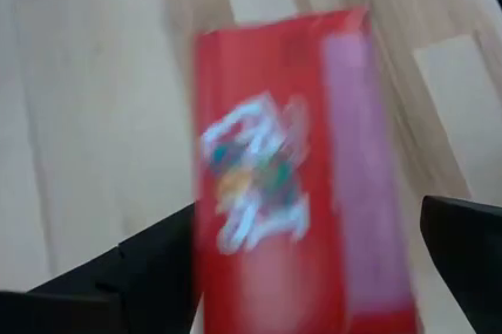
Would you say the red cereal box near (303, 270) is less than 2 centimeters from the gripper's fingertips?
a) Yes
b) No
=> b
